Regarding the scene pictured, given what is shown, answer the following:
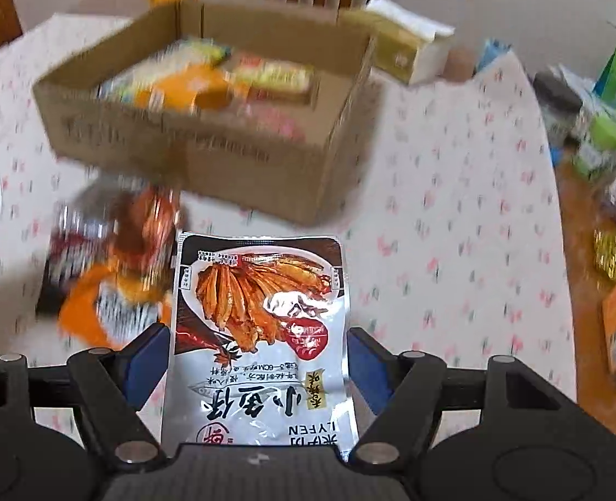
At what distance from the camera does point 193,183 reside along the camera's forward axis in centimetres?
30.0

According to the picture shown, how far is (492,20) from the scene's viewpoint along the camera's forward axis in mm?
1081

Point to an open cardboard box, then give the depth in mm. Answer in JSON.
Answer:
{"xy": [217, 153], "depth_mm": 272}

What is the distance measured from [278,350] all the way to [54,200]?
0.264m

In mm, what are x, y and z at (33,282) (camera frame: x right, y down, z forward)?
(-194, 24, 245)

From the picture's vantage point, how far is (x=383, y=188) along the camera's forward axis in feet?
1.157

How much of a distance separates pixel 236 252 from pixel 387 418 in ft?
0.327

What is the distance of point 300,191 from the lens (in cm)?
28.1

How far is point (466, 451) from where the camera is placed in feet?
0.190

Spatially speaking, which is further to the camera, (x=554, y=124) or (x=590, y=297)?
(x=554, y=124)

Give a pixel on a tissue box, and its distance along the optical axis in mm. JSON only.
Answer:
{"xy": [404, 38], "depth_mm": 446}

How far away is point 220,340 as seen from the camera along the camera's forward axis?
0.452 feet

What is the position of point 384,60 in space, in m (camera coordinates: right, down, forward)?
(0.103, -0.240, 0.478)

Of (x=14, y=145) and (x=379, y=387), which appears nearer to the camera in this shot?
(x=379, y=387)

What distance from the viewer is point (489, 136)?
0.441 meters

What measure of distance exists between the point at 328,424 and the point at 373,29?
0.479m

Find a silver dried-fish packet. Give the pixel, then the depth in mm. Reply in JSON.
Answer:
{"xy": [259, 302], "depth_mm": 146}

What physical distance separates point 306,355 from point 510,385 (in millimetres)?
75

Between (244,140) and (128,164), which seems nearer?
(244,140)

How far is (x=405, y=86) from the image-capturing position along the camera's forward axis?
48.0 centimetres
